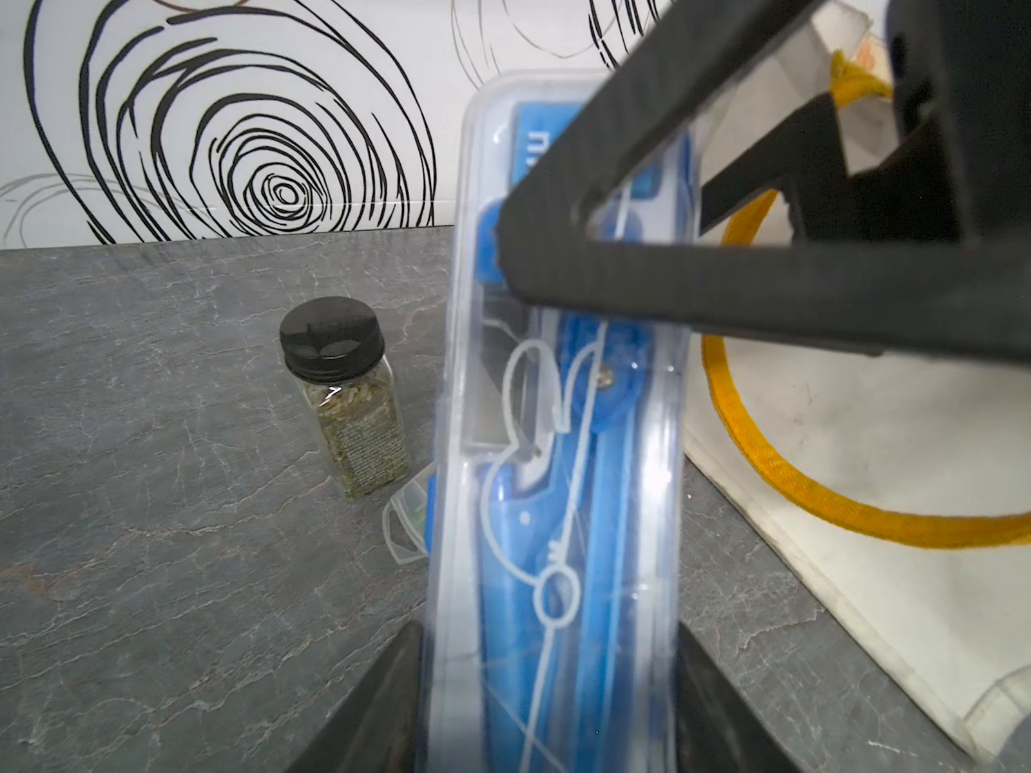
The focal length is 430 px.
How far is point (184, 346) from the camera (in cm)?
31.2
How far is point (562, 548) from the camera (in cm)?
8.4
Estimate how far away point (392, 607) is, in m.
0.222
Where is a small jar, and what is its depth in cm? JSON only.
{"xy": [346, 402], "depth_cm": 20.1}
